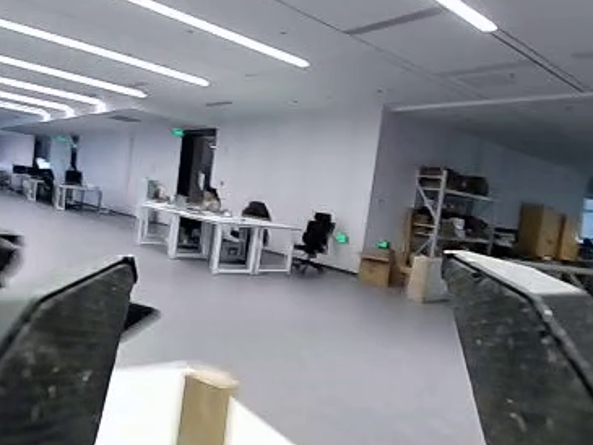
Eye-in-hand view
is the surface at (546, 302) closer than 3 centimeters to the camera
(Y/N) N
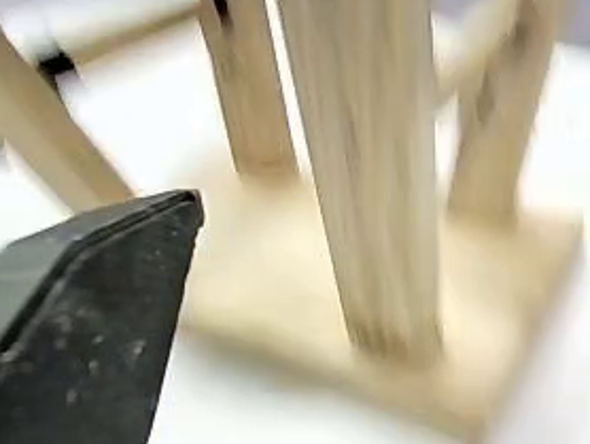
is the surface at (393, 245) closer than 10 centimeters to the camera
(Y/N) N
